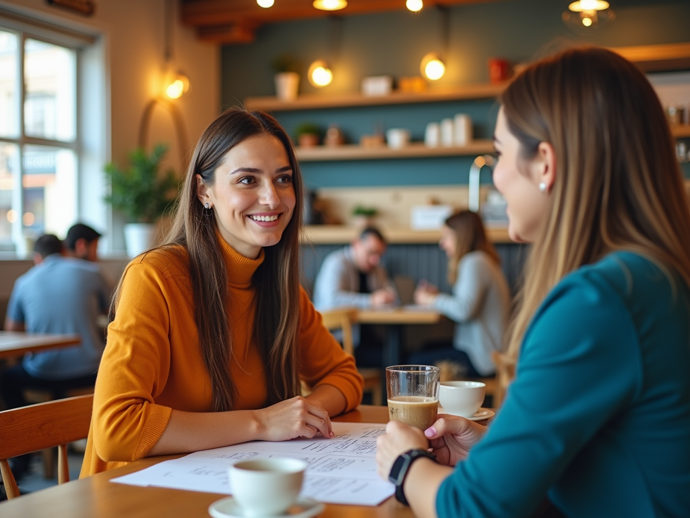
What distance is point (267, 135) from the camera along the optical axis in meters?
1.71

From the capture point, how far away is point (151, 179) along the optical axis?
18.1 ft

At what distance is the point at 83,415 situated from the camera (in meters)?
1.56

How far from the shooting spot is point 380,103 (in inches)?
254

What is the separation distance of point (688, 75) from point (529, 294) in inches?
222

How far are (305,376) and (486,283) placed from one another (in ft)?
8.66

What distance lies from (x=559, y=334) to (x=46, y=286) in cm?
364

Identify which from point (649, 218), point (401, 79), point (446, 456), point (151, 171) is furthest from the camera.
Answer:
point (401, 79)

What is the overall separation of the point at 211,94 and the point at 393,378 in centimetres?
619

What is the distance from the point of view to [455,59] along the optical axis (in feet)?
20.9

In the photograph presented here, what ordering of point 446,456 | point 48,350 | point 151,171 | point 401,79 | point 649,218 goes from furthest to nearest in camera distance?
point 401,79
point 151,171
point 48,350
point 446,456
point 649,218

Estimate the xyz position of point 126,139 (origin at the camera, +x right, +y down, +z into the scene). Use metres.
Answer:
(-1.76, -0.96, 5.95)

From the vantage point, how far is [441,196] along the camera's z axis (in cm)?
641

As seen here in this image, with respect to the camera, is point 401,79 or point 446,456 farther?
point 401,79

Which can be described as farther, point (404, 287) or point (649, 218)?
point (404, 287)

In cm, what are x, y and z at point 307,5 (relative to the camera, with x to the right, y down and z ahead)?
(-31, -210, 613)

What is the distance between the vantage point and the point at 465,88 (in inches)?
240

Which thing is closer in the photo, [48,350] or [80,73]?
[48,350]

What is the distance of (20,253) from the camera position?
5.09 metres

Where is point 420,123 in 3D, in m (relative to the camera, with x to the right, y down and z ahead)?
(0.66, -1.18, 6.46)

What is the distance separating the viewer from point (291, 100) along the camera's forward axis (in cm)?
662

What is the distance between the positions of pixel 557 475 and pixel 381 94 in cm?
576

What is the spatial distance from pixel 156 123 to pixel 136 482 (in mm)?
5575
